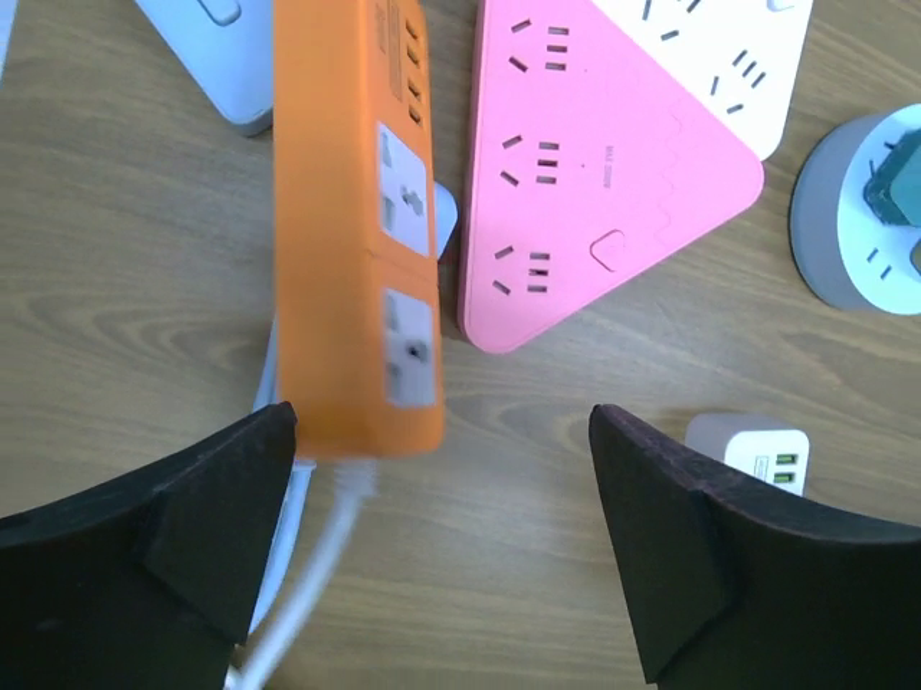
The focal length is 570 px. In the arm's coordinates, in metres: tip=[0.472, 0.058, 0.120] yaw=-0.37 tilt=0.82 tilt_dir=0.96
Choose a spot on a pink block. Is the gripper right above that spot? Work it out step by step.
Pink block: at (602, 168)
Spot straight below the gripper: (425, 397)
Gap right in the picture: about 0.074 m
Gap up in the picture: about 0.079 m
Picture right, in the arm's axes = (cos(yaw), sin(yaw)) = (cos(-0.37), sin(-0.37)) = (0.932, -0.362)
Picture up, in the arm's axes = (-sin(yaw), cos(yaw)) = (0.362, 0.932)
Move = gap right * picture right + gap up * picture up = 0.074 * (0.932, -0.362) + 0.079 * (0.362, 0.932) = (0.098, 0.047) m
Target = tip + move = (0.472, 0.058) + (0.098, 0.047) = (0.570, 0.105) m
Length of the move = sqrt(0.098^2 + 0.047^2) = 0.109 m
Lined up (within 0.02 m)? 0.109 >= 0.02, so no
